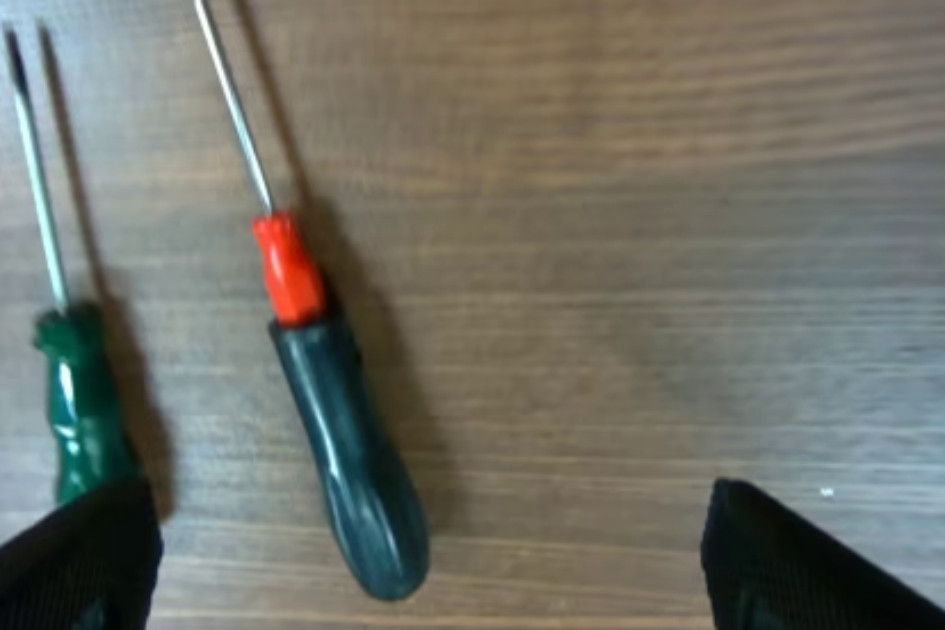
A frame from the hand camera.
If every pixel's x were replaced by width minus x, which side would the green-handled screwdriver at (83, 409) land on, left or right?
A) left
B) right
B
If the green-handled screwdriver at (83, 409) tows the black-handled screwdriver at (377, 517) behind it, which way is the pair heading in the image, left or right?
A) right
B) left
B
